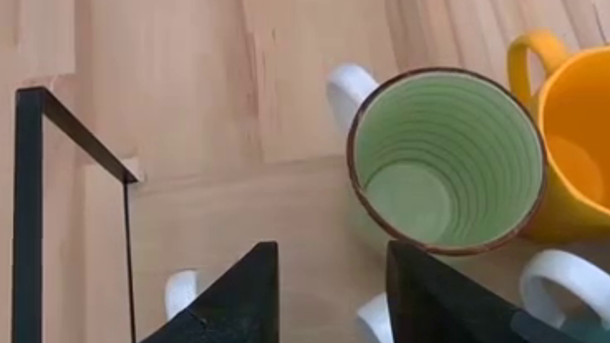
How far ahead of the fingertips is the green mug @ (x=445, y=163), measured along the gripper's pointing direction (cm)? A rough figure will do. Digits only.
21

Is the green mug @ (x=445, y=163) located on the left relative to the gripper in this image? (Y/N)
N

